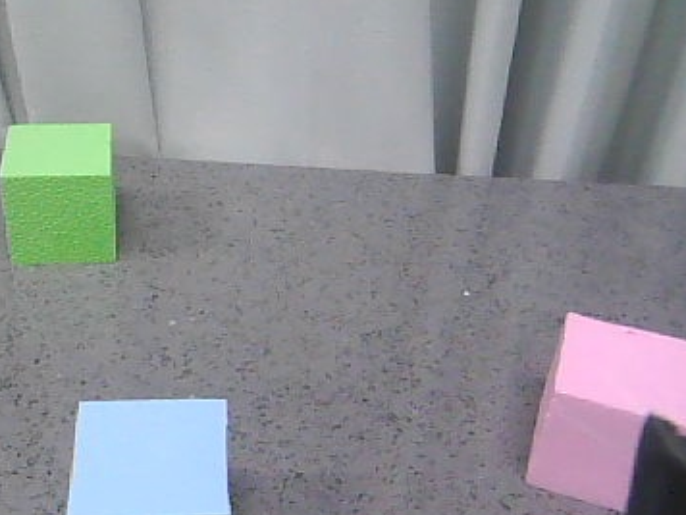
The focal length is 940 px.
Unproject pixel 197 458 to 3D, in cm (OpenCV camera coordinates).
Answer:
(-5.6, 7.7, 35.9)

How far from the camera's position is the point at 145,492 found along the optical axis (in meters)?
0.34

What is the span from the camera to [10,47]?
0.62 meters

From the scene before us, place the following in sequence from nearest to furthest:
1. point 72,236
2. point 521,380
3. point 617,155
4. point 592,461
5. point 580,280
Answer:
point 592,461 < point 521,380 < point 72,236 < point 580,280 < point 617,155

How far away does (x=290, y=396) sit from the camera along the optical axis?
479 millimetres

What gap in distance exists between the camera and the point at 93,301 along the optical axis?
52.6 cm

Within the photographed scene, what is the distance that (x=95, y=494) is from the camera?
1.113 ft

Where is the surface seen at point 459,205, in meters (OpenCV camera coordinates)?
(0.079, -0.035, 0.645)

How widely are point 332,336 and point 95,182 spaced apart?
6.22 inches

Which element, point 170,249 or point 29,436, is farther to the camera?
point 170,249

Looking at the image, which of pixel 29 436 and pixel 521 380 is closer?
pixel 29 436

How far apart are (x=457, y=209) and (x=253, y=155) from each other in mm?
150

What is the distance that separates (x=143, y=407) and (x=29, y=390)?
0.12 metres

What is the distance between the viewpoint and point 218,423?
37.4cm

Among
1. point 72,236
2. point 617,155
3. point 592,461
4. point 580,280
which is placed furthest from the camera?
point 617,155

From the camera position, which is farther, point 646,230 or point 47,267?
point 646,230

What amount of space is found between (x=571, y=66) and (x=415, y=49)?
0.11 meters

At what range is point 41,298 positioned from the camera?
0.53 meters

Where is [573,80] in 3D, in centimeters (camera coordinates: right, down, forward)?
(15.7, -12.1, 66.2)

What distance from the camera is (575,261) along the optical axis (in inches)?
23.69

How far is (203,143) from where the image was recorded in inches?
26.41

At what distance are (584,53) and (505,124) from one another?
0.07 metres

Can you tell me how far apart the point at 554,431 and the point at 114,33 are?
373 millimetres
